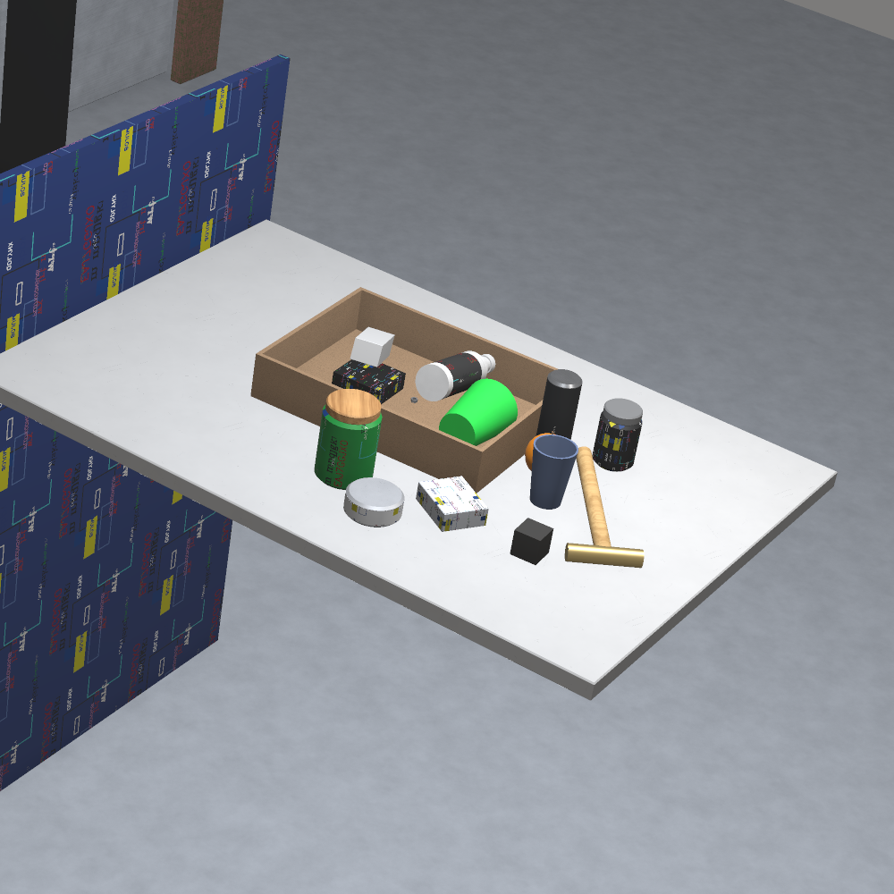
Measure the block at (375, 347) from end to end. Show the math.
Actual size ≈ 6.0 cm
Endpoints: (354, 341), (389, 352)
Apparent size = sqrt((389 - 354)^2 + (352 - 341)^2) = 37 px
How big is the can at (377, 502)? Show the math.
Actual size ≈ 8.3 cm
Endpoints: (345, 497), (402, 507)
Apparent size = sqrt((402 - 345)^2 + (507 - 497)^2) = 58 px
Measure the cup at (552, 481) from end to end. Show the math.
Actual size ≈ 10.8 cm
Endpoints: (551, 508), (556, 435)
Apparent size = sqrt((556 - 551)^2 + (508 - 435)^2) = 73 px
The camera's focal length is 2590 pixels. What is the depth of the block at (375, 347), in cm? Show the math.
Distance = focal length * actual size / apparent size = 2590 * 6.0 / 37 = 420.0 cm
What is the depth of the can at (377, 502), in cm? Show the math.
Distance = focal length * actual size / apparent size = 2590 * 8.3 / 58 = 370.6 cm
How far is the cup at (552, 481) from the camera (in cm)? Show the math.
Distance = focal length * actual size / apparent size = 2590 * 10.8 / 73 = 383.2 cm
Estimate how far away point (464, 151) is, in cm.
700.5
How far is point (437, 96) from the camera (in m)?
7.295
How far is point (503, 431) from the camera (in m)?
3.830
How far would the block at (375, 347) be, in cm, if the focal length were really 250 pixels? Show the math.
Distance = focal length * actual size / apparent size = 250 * 6.0 / 37 = 40.5 cm
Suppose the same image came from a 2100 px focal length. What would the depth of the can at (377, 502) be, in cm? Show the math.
Distance = focal length * actual size / apparent size = 2100 * 8.3 / 58 = 300.5 cm
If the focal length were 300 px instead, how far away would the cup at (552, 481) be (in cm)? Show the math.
Distance = focal length * actual size / apparent size = 300 * 10.8 / 73 = 44.4 cm
